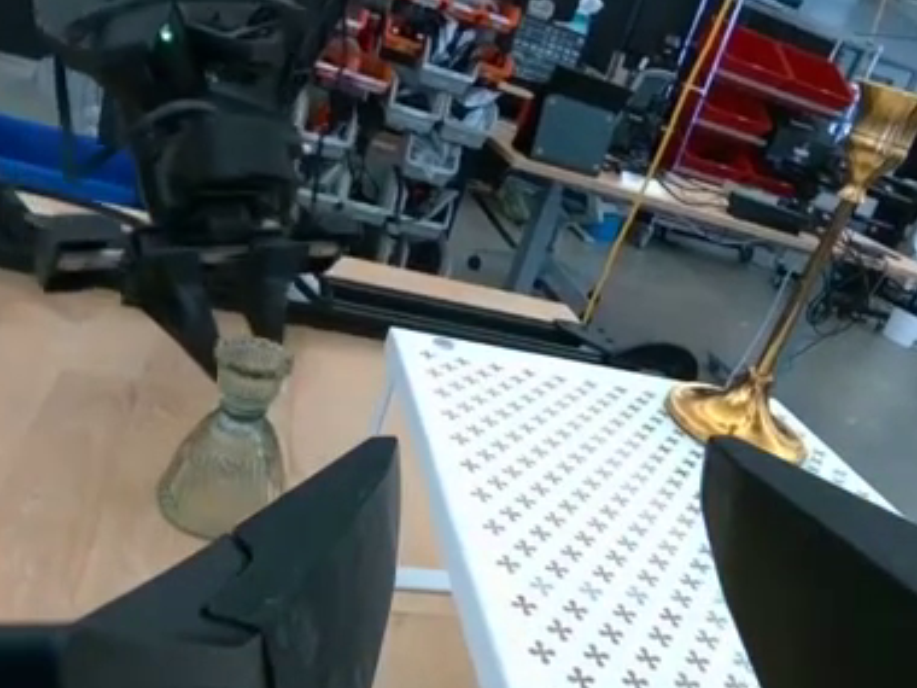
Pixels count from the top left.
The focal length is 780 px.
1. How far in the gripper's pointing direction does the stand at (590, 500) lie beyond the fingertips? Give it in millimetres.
140 millimetres.
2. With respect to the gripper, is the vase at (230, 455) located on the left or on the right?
Left.
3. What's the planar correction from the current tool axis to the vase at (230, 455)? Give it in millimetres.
Left 143 millimetres; down 157 millimetres.
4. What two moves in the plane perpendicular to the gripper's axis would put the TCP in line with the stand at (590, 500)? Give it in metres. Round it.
Right 0.03 metres; down 0.10 metres.
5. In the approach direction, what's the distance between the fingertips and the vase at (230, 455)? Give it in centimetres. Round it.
28 centimetres.
